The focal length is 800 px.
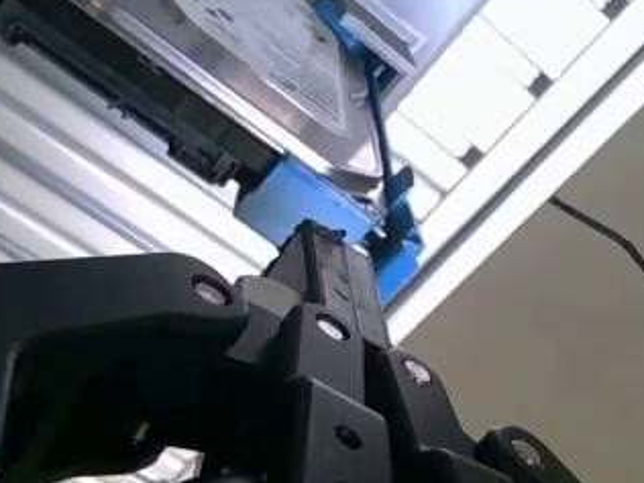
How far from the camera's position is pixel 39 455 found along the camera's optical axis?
88 mm

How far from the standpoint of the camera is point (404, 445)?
0.332ft

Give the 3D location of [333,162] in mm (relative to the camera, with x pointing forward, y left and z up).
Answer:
(189, -3, 18)

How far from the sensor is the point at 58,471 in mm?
90

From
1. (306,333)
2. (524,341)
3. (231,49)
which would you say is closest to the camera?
(306,333)

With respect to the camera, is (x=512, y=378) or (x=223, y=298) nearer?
(x=223, y=298)

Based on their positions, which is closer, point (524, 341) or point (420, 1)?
point (420, 1)

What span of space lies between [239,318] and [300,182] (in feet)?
0.256

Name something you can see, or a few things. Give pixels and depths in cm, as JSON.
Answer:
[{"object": "disk", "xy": [217, 23], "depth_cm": 20.4}]

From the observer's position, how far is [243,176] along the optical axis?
184mm

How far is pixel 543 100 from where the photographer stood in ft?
1.113

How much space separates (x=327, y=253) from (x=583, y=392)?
1.417 metres

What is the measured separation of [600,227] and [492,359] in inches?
11.65

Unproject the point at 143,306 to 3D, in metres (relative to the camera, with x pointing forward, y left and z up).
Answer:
(0.095, 0.021, -0.008)

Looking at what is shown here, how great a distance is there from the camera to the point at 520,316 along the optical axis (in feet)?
4.493

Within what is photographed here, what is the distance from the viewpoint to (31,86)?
1.072 feet

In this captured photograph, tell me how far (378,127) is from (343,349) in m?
0.134

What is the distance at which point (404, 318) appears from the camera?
381 mm
